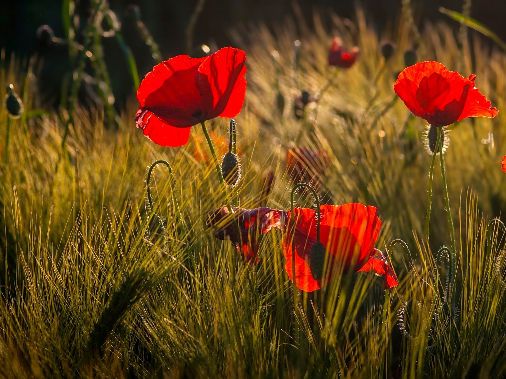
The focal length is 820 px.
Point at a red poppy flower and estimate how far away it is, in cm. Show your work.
Position in the image: (338, 244)
Edge pixels: (283, 247), (375, 242)
Size in pixels = √((375 - 283)² + (247 - 242)²) = 92 px
Real size ≈ 5.9 cm
Distance = focal length × real size / size in pixels = 820 × 5.9 / 92 = 52.6 cm
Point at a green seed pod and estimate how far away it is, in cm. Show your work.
Position in the image: (317, 260)
Edge pixels: (316, 279), (318, 241)
Size in pixels = √((318 - 316)² + (279 - 241)²) = 38 px
Real size ≈ 2.4 cm
Distance = focal length × real size / size in pixels = 820 × 2.4 / 38 = 51.8 cm
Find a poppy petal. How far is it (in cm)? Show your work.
Position in the image: (173, 92)
Edge pixels: (171, 58), (176, 126)
Size in pixels = √((176 - 171)² + (126 - 58)²) = 68 px
Real size ≈ 4.6 cm
Distance = focal length × real size / size in pixels = 820 × 4.6 / 68 = 55.5 cm
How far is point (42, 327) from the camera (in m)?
0.520
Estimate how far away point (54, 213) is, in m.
0.672
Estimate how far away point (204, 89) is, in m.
0.553
